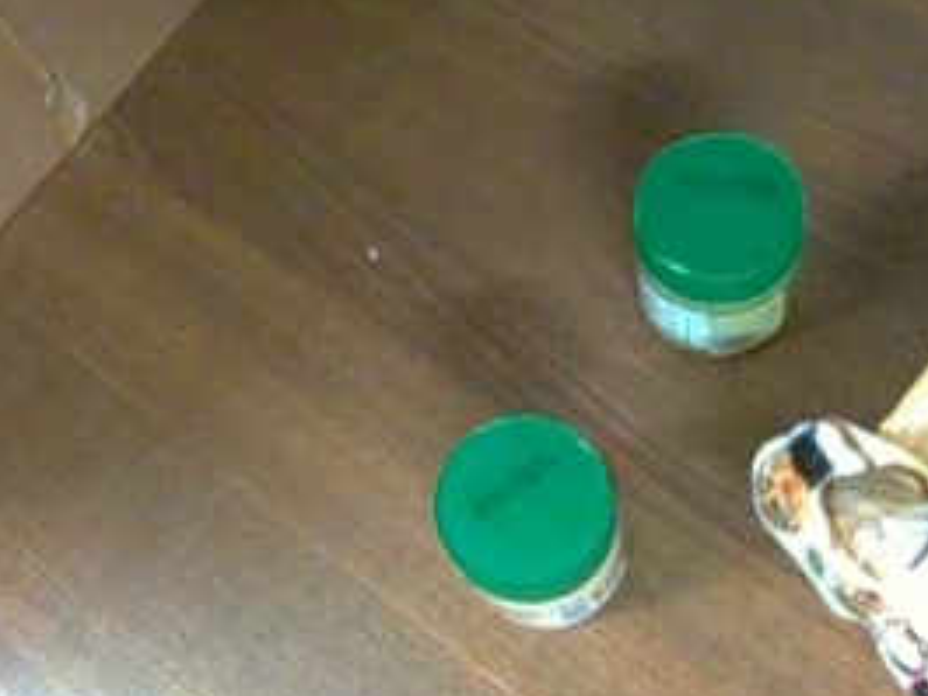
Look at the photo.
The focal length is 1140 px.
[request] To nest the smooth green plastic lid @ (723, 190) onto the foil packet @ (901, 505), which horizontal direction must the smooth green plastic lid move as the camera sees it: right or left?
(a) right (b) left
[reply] (a)
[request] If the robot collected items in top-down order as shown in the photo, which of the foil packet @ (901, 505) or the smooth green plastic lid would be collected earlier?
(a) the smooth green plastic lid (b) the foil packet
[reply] (a)
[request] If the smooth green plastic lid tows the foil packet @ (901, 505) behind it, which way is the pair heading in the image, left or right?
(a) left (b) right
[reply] (a)
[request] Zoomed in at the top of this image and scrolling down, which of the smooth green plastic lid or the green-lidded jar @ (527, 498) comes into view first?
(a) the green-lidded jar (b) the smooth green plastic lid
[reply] (b)
